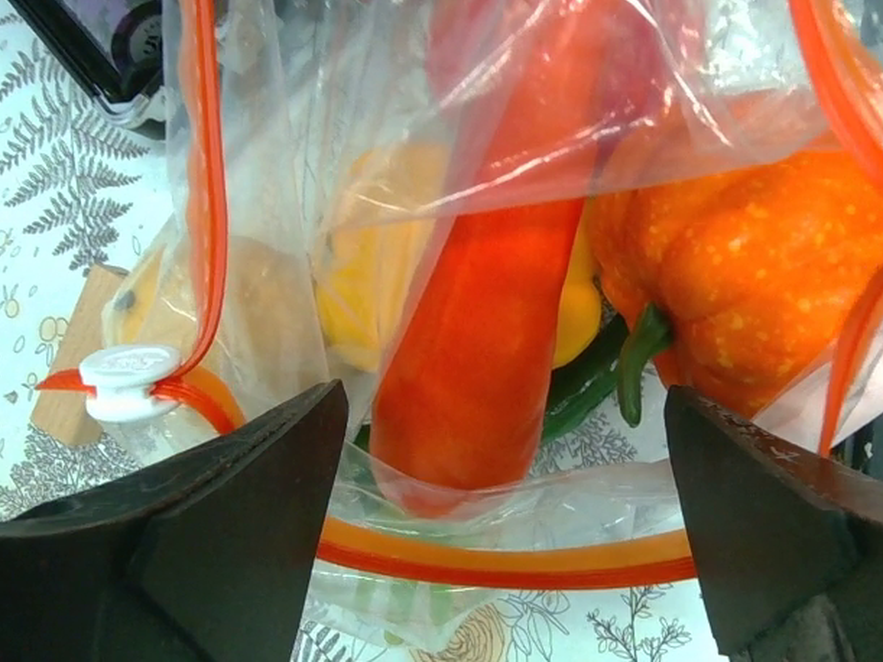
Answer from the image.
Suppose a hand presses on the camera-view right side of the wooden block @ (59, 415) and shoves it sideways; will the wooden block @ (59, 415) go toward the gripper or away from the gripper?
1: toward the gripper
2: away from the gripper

2

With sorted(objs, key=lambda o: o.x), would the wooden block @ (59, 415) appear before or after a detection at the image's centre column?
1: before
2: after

1

